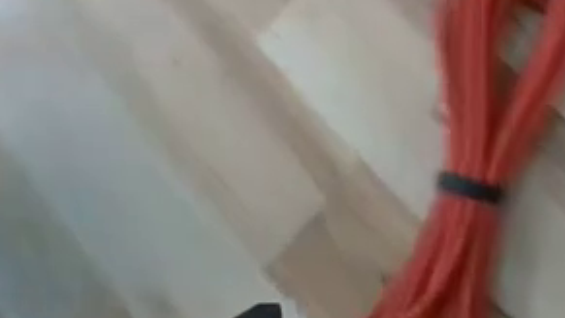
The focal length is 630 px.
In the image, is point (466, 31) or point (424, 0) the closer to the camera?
point (466, 31)

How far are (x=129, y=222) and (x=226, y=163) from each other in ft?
0.133

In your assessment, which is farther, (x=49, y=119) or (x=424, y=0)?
(x=49, y=119)

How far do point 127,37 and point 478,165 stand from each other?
0.415 feet

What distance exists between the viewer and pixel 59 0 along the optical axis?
0.773ft

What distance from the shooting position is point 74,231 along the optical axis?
224 millimetres

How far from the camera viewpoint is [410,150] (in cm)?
17.0

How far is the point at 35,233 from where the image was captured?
0.232 metres

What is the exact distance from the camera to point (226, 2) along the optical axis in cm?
20.3

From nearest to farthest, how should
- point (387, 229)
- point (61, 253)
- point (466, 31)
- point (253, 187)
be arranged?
1. point (466, 31)
2. point (387, 229)
3. point (253, 187)
4. point (61, 253)

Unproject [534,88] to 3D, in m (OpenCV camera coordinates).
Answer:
(0.059, -0.017, 0.143)

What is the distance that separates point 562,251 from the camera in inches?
5.82

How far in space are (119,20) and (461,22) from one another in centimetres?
11.9

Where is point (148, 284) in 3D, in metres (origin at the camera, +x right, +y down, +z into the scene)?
(-0.042, 0.040, 0.207)

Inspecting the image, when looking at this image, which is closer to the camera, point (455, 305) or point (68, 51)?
point (455, 305)

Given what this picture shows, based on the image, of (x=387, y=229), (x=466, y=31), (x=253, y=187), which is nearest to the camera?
(x=466, y=31)

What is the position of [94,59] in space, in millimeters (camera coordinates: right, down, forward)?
(-60, -32, 226)

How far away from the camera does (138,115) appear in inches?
8.46

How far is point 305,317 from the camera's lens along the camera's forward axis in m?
0.180

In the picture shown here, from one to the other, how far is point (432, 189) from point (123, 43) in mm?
114

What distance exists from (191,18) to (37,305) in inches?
4.38

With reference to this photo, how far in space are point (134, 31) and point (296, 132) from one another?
0.222 feet

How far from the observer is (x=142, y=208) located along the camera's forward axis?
0.211 meters
